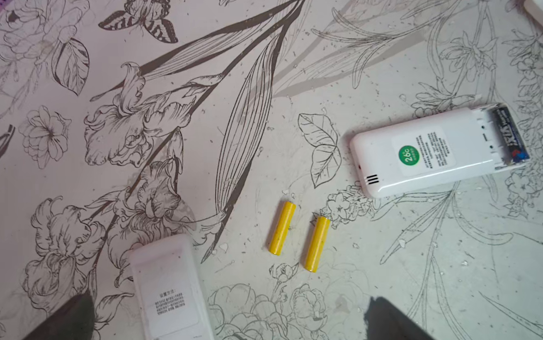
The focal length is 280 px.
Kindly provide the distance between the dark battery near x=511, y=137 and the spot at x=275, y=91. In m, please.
Somewhere around 0.193 m.
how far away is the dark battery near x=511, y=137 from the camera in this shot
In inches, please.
Close to 10.1 in.
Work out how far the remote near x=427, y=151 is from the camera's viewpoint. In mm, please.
Looks like 250 mm.
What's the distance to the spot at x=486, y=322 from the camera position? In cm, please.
Approximately 24.7 cm.
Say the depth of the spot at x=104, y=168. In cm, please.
Depth: 25.7 cm.
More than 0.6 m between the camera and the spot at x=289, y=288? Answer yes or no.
No.
